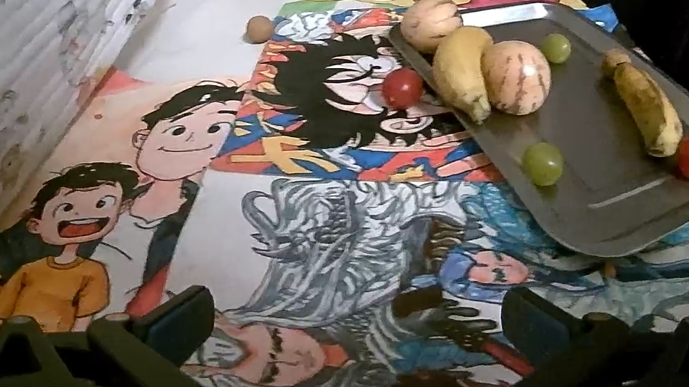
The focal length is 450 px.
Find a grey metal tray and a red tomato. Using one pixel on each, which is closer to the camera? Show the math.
Grey metal tray: pixel (619, 199), depth ≈ 23.8 cm
Red tomato: pixel (402, 89), depth ≈ 30.4 cm
Comparison: 23.8 < 30.4
Answer: grey metal tray
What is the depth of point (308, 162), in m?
0.270
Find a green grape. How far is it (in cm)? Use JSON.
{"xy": [541, 161], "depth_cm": 24.2}
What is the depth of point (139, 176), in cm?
26.9
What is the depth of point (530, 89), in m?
0.283
